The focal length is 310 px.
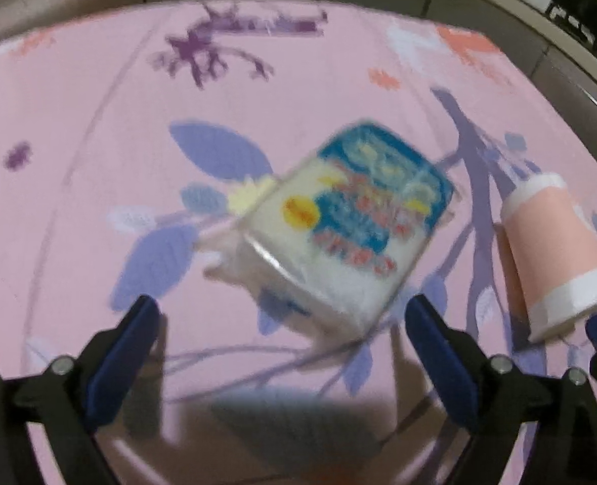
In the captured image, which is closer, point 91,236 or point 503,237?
point 91,236

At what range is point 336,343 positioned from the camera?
0.127 metres

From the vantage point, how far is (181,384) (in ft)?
0.353

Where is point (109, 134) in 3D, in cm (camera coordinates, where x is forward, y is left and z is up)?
(15.7, 11.6, 6.5)

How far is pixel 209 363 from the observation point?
0.114 m

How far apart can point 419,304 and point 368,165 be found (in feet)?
0.208

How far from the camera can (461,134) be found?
0.214 meters

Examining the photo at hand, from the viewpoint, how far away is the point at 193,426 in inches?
3.97

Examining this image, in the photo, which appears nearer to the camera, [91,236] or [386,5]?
[91,236]

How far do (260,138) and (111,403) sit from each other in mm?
153

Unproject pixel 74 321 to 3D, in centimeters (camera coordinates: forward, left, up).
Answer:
(10.8, 9.6, -3.7)

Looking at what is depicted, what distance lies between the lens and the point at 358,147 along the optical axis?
5.33 inches

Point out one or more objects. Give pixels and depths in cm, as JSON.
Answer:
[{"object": "blue-and-white plastic-wrapped tissue pack", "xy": [342, 242], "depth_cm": 10.9}, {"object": "pink floral tablecloth", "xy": [48, 151], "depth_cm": 14.4}]

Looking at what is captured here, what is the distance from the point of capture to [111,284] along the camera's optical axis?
0.391ft

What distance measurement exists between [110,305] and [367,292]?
104 millimetres

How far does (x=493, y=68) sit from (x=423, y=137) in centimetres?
29.0

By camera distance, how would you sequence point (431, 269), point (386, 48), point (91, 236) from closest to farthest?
point (91, 236), point (431, 269), point (386, 48)

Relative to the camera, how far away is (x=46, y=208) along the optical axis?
0.127m
